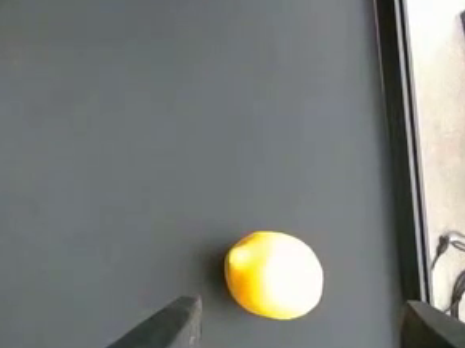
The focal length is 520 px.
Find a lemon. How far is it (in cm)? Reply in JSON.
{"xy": [273, 265], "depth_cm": 30.5}
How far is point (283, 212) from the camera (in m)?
0.372
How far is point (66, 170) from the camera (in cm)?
27.4
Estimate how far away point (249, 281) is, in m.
0.303
